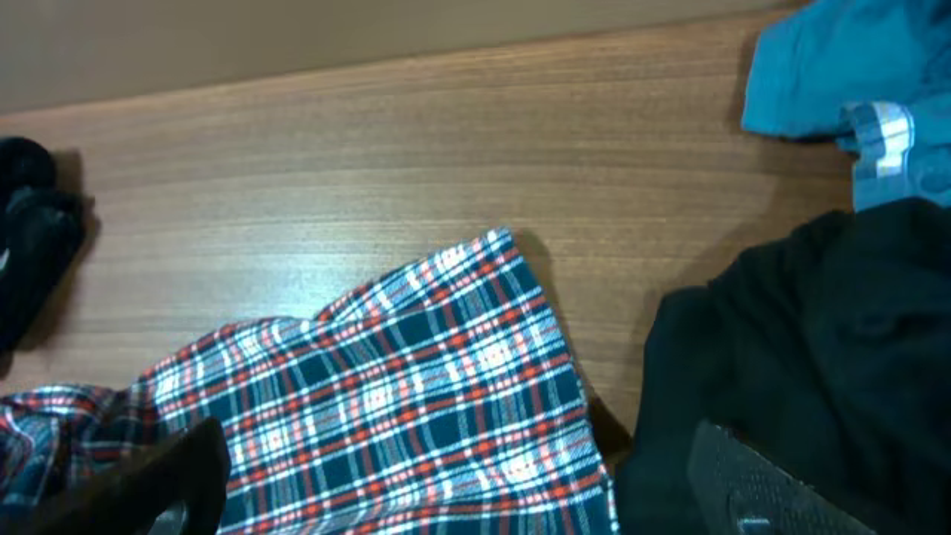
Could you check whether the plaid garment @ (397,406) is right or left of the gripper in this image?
left
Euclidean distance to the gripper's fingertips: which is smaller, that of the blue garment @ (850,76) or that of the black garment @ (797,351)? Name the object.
black garment
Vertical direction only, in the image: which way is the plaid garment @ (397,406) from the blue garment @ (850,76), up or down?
down
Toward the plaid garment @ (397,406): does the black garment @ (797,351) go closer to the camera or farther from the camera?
farther
